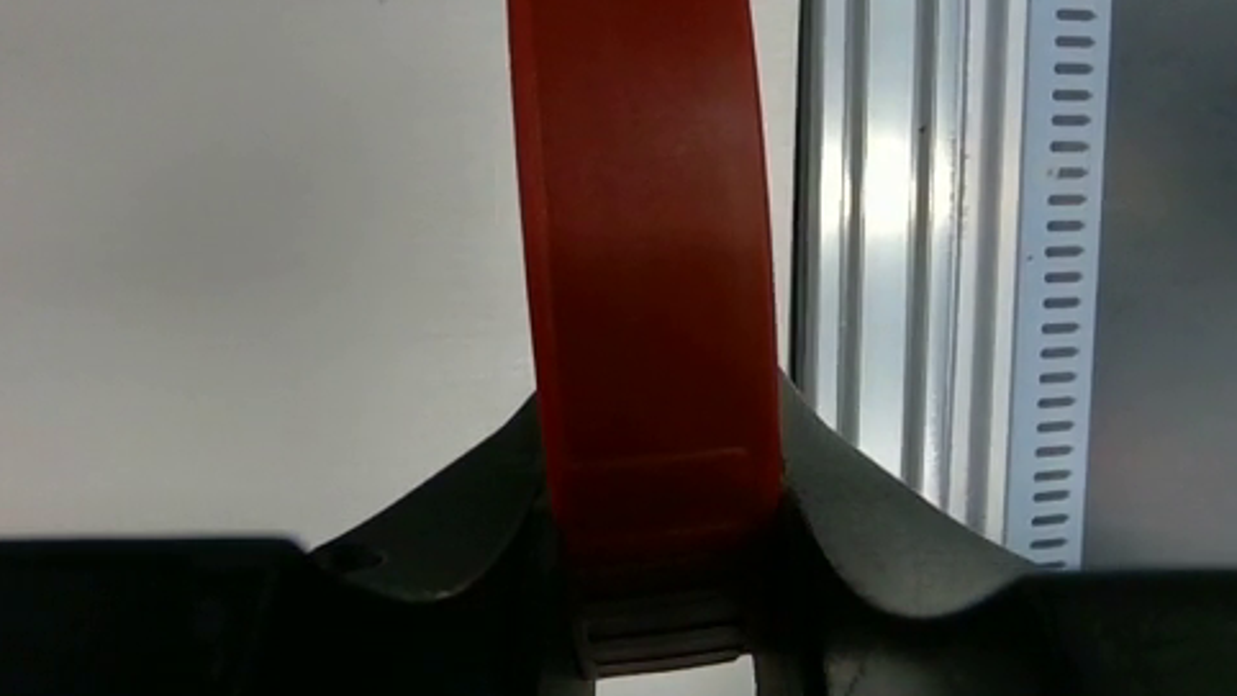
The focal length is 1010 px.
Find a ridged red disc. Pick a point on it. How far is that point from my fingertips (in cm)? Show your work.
Where the fingertips would meet: pixel (668, 372), depth ≈ 14.9 cm
Ridged red disc: pixel (630, 16), depth ≈ 8.4 cm
Ahead = object depth − fingertip depth = 8.4 − 14.9 = -6.5 cm
Right of the fingertips ≈ -0.4 cm
Down from the fingertips ≈ -3.8 cm
Straight-line distance = √(ahead² + right² + down²) = √((-6.5)² + (-0.4)² + (-3.8)²) = 7.5 cm
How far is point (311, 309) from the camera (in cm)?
36.2
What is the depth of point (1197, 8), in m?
0.425
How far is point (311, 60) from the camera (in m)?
0.352
